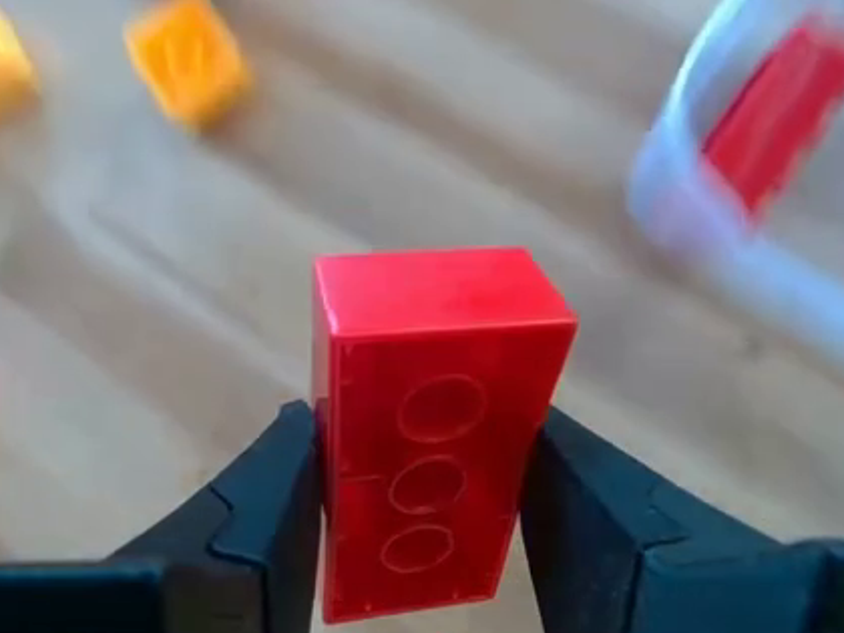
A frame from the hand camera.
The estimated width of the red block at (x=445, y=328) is 0.03 m.
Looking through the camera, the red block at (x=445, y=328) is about 0.08 m away.
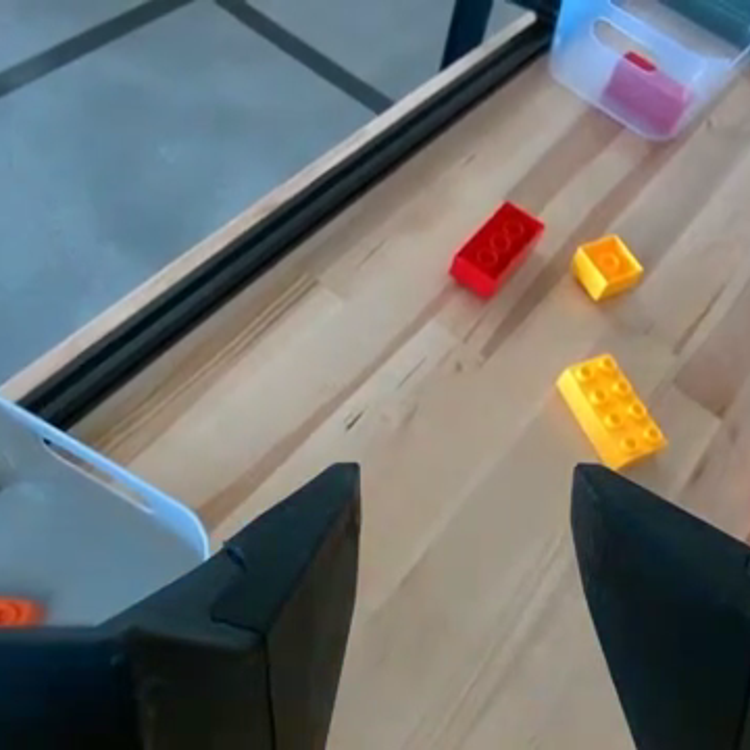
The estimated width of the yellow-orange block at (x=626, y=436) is 0.04 m.
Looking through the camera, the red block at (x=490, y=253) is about 0.43 m away.
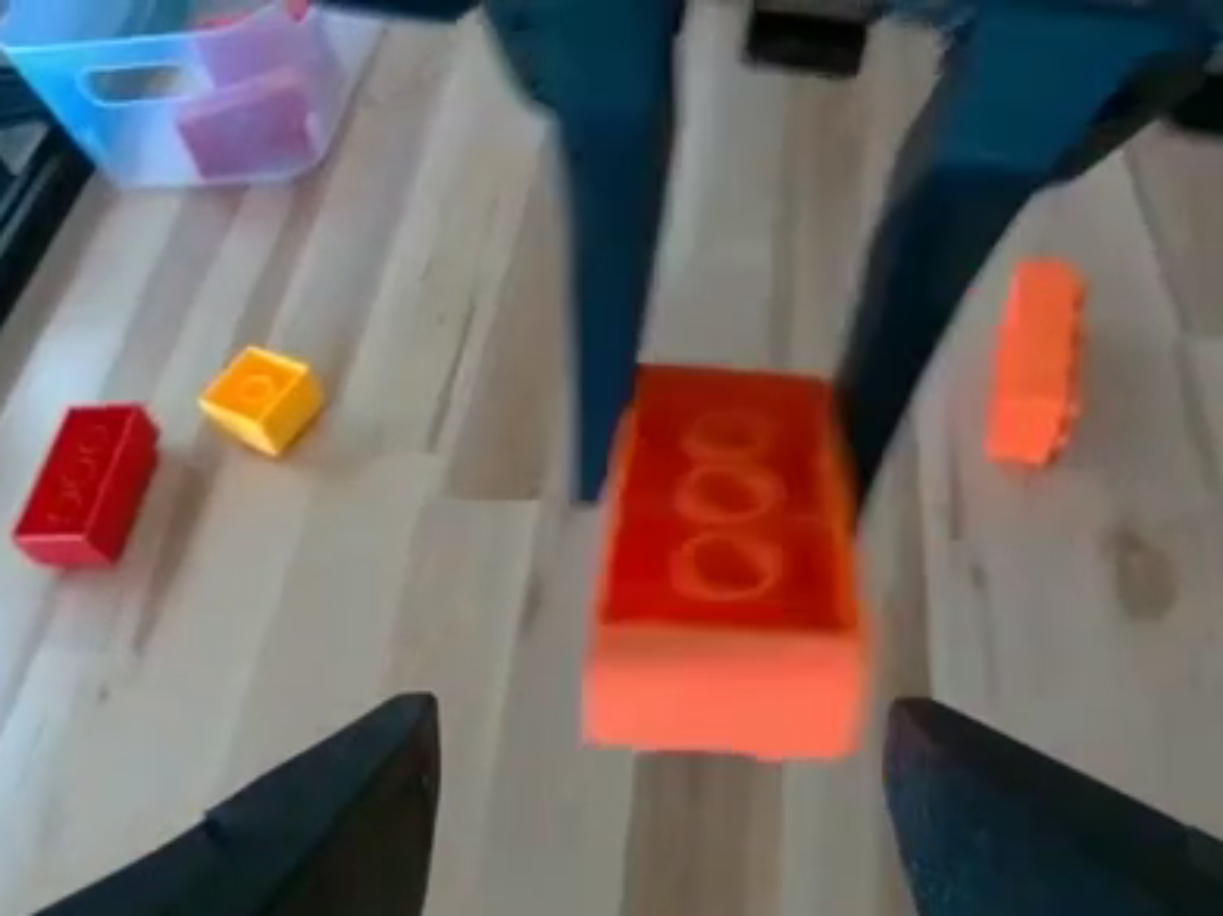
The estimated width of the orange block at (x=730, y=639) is 0.03 m.
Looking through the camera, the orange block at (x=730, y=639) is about 0.10 m away.
